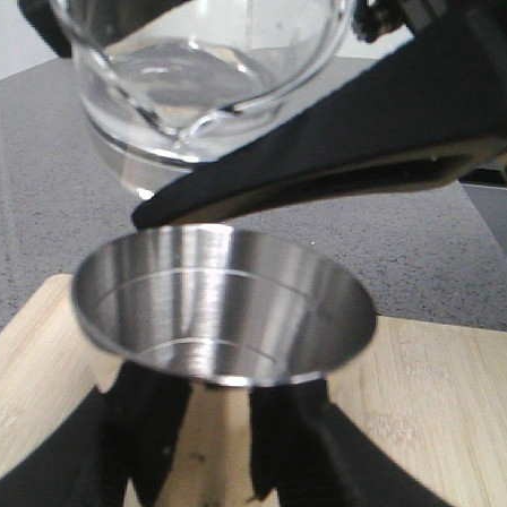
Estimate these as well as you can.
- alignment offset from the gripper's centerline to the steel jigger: right: 0.4 cm / up: 2.1 cm
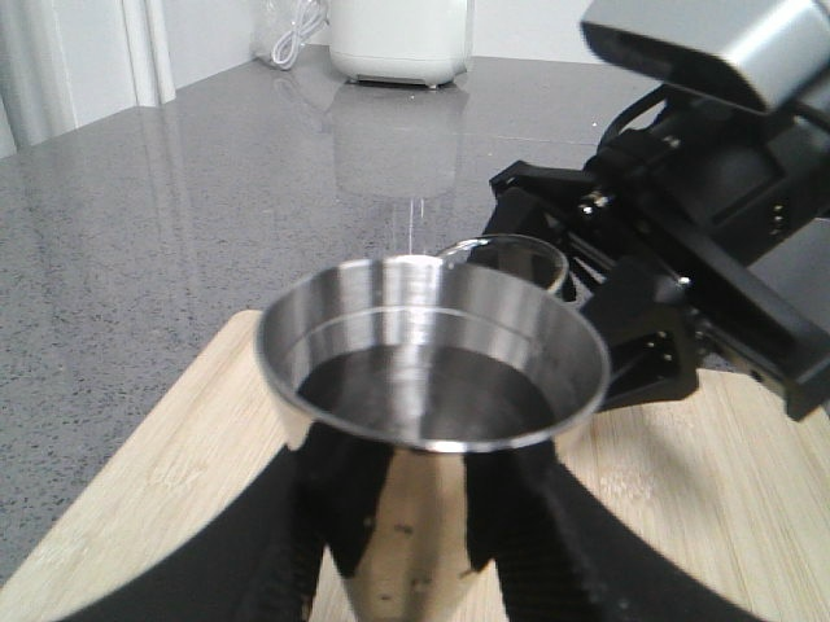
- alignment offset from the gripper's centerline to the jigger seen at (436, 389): right: 0.4 cm / up: 1.9 cm
